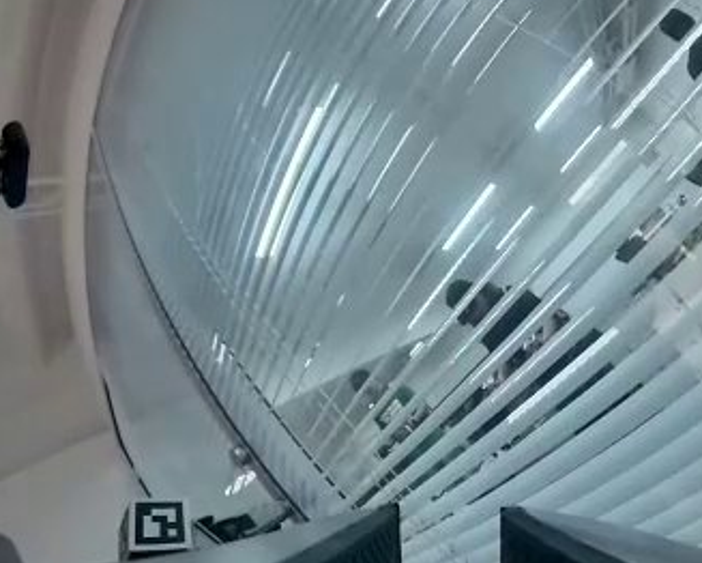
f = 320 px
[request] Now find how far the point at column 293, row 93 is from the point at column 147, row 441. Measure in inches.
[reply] 32.7 in
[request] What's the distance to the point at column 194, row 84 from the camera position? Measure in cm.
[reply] 44.0 cm
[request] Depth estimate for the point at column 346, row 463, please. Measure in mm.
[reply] 319 mm
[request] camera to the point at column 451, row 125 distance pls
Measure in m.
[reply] 0.209 m
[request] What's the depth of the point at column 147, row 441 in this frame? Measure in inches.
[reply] 28.6 in
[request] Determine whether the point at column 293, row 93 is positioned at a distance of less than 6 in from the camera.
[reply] nope
